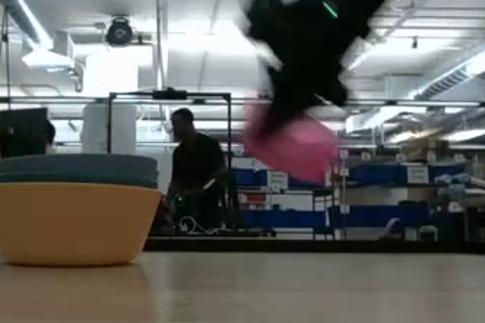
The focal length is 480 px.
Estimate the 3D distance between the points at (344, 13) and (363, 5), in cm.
1.7
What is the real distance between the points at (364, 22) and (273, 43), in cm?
9.4
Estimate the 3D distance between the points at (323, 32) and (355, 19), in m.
0.028
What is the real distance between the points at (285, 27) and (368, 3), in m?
0.096
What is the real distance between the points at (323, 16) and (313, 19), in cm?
1.1
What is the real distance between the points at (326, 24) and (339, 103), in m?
0.124
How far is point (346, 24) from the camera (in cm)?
41.8
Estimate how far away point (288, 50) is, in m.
0.371
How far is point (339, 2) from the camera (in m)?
0.419
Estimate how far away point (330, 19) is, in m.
0.422
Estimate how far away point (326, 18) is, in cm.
42.4
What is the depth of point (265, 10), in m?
0.442
